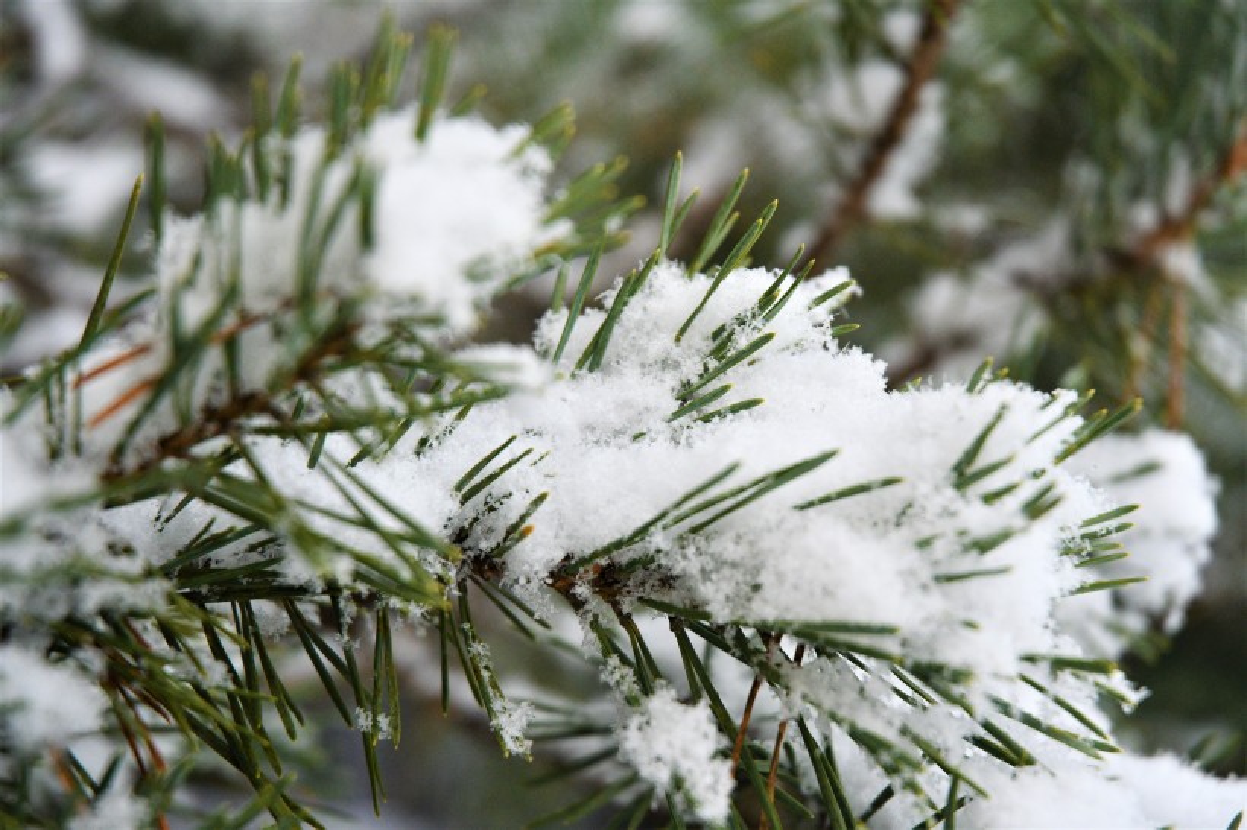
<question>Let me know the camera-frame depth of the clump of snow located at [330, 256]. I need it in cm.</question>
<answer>26.2</answer>
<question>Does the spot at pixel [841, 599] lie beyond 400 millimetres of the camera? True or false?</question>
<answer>false</answer>
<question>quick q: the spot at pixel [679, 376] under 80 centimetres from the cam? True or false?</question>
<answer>true</answer>
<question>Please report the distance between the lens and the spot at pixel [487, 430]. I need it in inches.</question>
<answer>13.1</answer>
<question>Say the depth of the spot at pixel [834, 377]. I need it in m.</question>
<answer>0.326</answer>
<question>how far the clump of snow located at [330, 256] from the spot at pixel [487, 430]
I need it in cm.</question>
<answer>8.3</answer>
